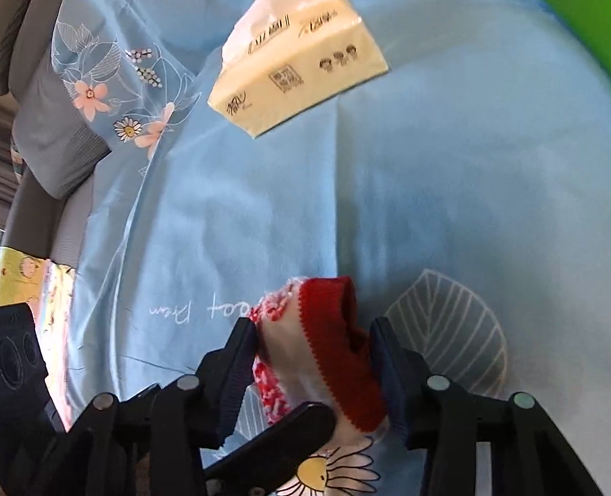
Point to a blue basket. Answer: I can't tell, because I don't see any blue basket.
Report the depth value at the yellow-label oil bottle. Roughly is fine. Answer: This image doesn't seem to have a yellow-label oil bottle in it.
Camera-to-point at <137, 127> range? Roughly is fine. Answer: Approximately 47 cm
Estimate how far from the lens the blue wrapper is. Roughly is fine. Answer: I can't find the blue wrapper in this picture.
